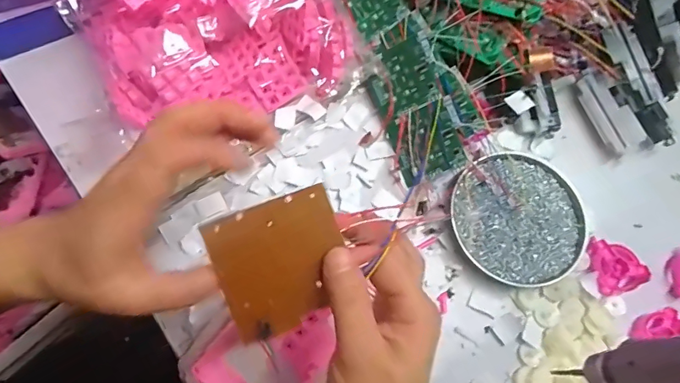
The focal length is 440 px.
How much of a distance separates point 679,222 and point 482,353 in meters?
0.263

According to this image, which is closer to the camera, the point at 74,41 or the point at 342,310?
the point at 342,310

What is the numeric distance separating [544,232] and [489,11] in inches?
8.96

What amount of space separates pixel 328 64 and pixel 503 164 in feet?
0.680

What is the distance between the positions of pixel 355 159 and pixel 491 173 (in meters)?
0.141

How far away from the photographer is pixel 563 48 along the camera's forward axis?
0.468 m

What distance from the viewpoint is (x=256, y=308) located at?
0.246 metres

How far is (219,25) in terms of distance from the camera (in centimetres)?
43.4

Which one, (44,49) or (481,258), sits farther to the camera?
(44,49)

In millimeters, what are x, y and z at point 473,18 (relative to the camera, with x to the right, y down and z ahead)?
(136, -175, 448)

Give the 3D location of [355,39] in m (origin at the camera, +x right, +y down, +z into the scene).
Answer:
(0.015, -0.155, 0.451)

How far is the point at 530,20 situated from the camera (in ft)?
1.420

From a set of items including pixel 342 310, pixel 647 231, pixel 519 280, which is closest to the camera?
pixel 342 310

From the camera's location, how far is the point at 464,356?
1.364 feet

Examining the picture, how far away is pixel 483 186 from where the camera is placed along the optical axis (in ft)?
1.493

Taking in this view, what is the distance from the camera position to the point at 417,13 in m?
0.468

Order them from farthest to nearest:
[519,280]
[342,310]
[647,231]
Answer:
[647,231], [519,280], [342,310]

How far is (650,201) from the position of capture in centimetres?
48.3

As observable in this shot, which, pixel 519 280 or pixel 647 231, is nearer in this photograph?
pixel 519 280

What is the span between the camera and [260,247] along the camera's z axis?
0.242m

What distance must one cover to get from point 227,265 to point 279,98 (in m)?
0.259

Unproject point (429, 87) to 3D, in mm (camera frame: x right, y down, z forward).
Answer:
(92, -107, 452)

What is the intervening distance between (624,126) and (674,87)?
8.4 cm
